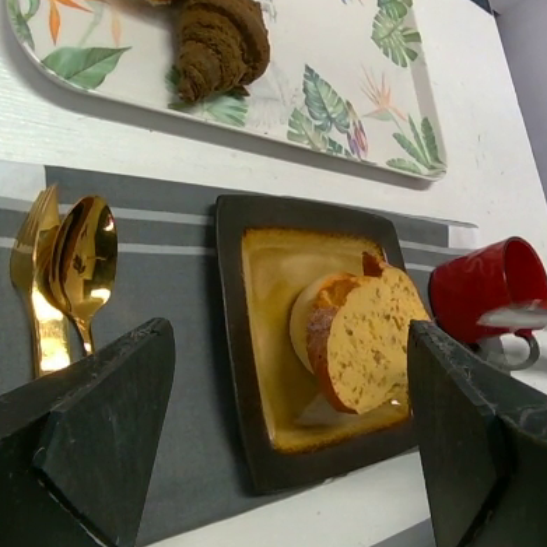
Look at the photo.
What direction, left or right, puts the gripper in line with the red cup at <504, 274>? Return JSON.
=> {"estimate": "right"}
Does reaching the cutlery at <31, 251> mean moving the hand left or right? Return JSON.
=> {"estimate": "left"}
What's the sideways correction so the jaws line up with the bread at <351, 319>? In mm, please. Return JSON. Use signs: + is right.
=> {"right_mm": 33}
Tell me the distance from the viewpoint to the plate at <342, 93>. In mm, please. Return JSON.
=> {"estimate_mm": 529}
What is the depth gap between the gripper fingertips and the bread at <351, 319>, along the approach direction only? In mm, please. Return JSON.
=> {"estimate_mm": 120}
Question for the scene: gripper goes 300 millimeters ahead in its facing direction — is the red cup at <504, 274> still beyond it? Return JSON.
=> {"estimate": false}
